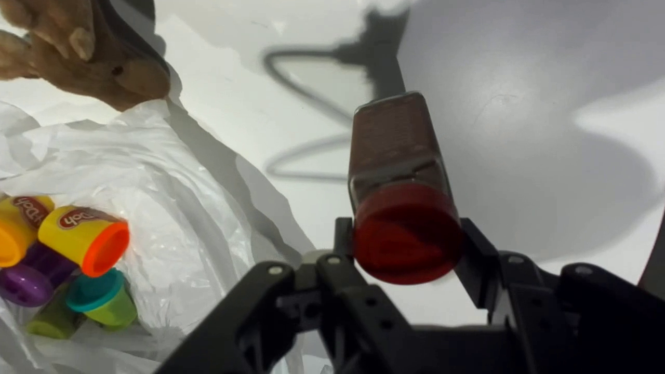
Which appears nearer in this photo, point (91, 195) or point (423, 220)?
point (423, 220)

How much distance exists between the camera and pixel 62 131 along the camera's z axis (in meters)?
0.277

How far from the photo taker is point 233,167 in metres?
0.313

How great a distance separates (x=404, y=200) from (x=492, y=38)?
0.155 metres

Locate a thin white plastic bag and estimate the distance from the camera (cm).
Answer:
[176, 254], 36.1 cm

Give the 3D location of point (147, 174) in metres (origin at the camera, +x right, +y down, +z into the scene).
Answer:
(-0.136, -0.011, 0.277)

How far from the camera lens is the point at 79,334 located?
372mm

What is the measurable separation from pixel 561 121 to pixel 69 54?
31.0cm

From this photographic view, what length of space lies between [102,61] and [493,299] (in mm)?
243

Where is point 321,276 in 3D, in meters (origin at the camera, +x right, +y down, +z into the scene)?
(-0.004, 0.027, 0.118)

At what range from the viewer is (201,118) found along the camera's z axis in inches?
11.54

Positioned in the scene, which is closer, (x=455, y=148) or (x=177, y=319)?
(x=455, y=148)

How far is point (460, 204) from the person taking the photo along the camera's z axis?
30.9cm

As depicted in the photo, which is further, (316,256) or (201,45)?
(201,45)

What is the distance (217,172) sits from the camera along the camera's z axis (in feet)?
1.044

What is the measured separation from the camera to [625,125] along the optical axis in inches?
10.21

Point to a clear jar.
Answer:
(395, 130)

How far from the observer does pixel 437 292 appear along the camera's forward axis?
36.2cm

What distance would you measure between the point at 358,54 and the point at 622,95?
0.175 m
